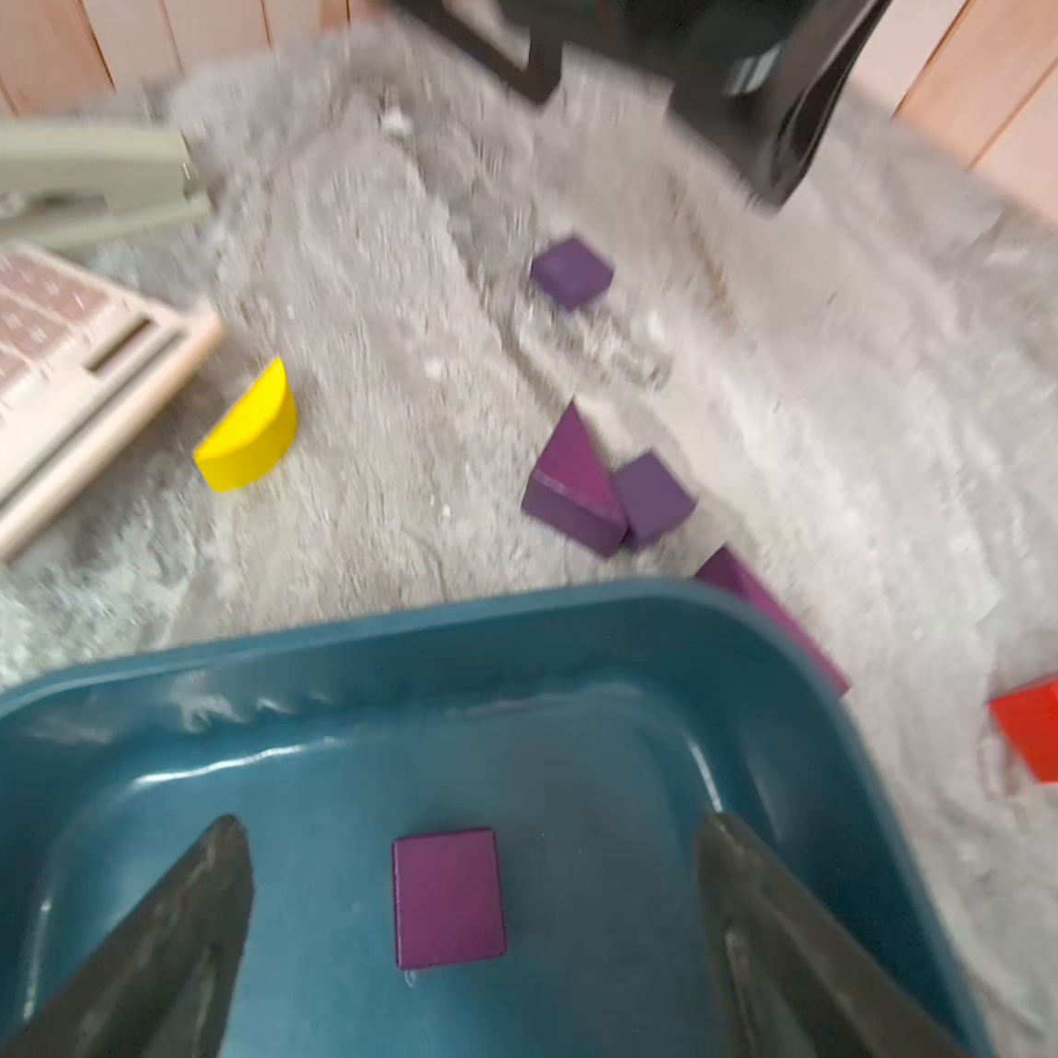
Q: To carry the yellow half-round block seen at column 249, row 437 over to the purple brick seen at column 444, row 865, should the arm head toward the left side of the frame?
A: No.
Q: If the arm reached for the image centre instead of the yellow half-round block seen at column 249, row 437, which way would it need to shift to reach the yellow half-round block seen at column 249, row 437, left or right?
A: Left.
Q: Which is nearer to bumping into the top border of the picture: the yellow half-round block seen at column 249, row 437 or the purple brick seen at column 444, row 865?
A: The yellow half-round block.
